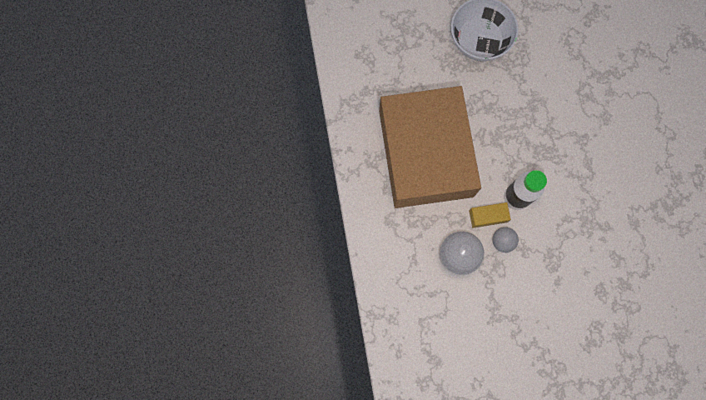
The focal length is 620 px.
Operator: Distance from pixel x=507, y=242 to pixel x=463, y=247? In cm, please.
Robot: 7.8
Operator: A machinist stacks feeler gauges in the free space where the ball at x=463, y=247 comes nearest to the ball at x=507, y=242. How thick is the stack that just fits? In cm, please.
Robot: 2.2
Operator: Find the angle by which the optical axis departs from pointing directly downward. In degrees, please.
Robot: 12
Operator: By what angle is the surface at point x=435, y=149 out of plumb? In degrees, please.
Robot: 90
